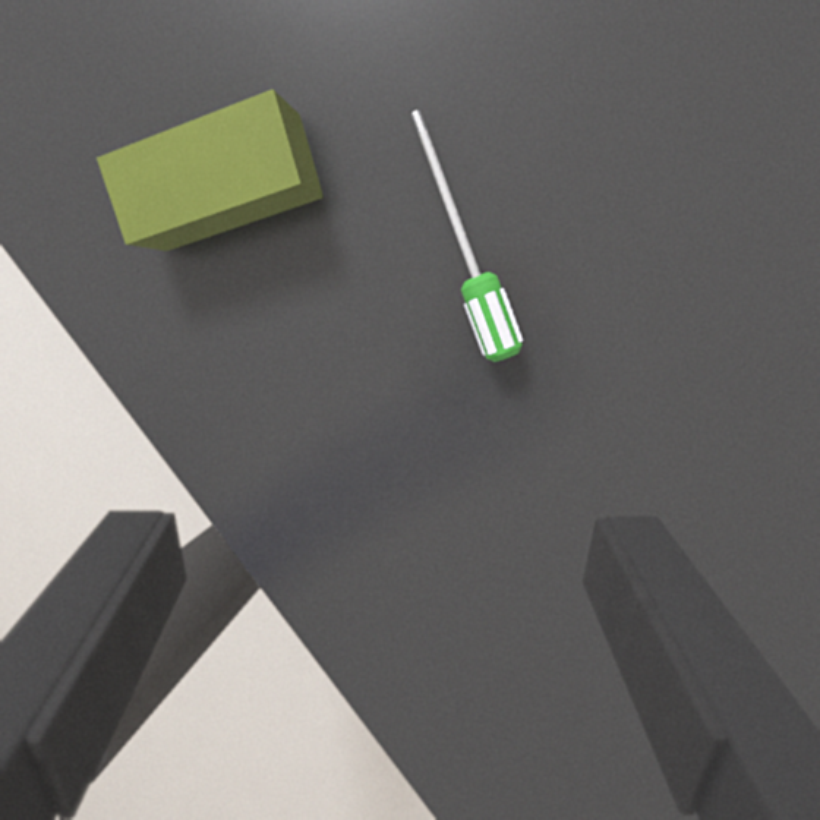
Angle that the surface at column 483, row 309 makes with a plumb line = 81°
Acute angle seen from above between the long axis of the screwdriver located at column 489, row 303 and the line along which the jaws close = 67°
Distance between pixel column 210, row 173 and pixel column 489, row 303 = 5.8 inches
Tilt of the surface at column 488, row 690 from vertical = 90°
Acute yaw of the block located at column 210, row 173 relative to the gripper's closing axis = 17°
